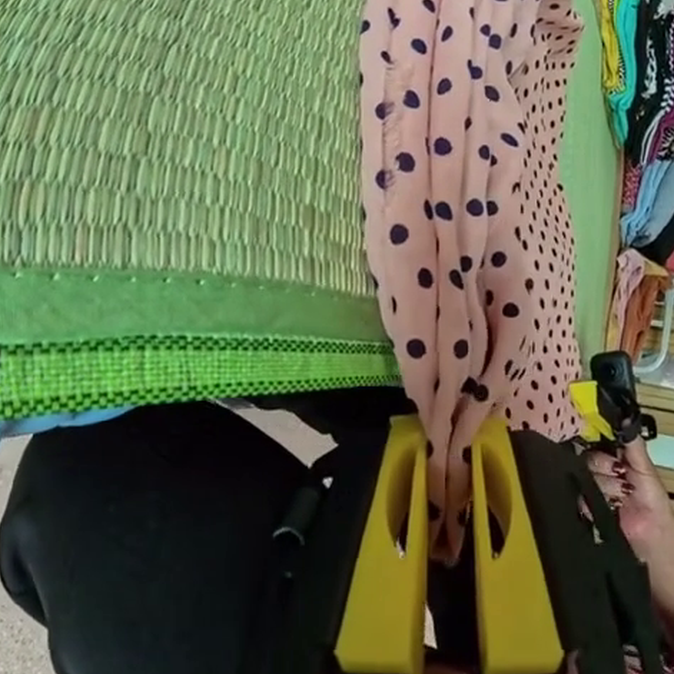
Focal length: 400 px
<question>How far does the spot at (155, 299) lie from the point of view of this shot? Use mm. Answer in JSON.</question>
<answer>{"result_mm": 94}</answer>
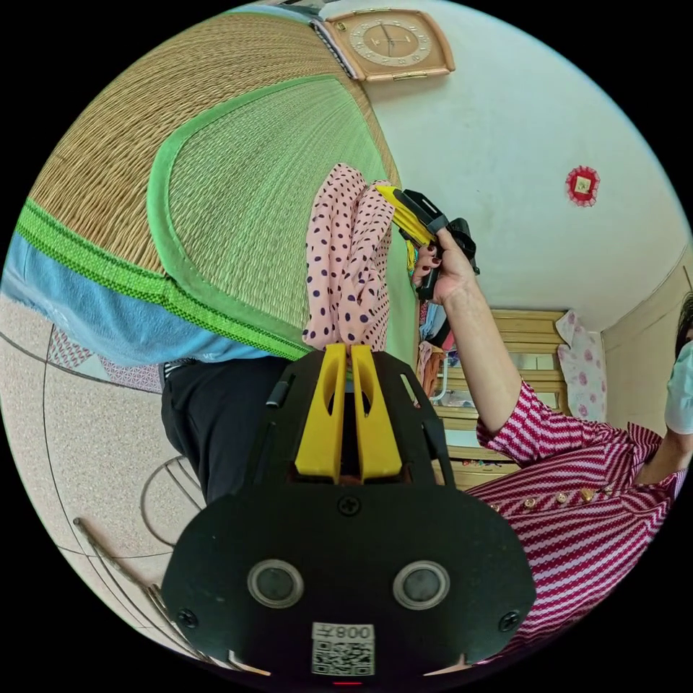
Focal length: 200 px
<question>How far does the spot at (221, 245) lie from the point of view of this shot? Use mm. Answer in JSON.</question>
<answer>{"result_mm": 120}</answer>
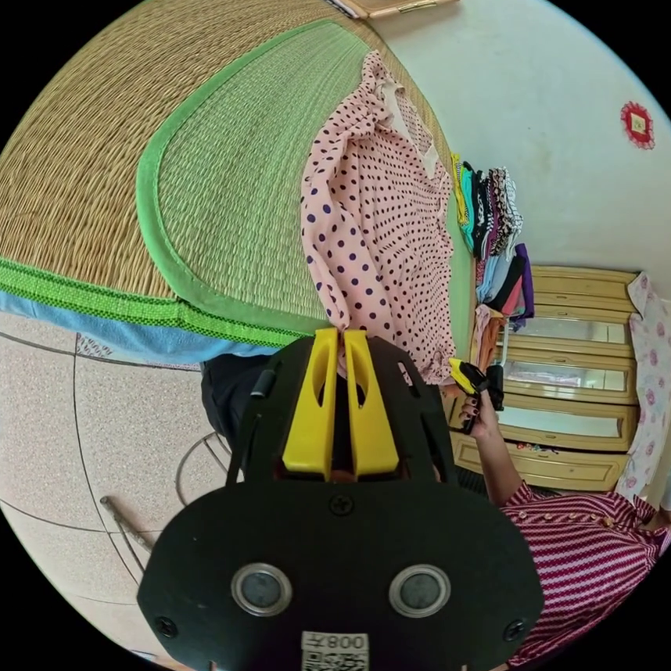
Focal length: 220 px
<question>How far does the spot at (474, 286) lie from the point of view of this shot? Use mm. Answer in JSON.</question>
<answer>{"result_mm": 1215}</answer>
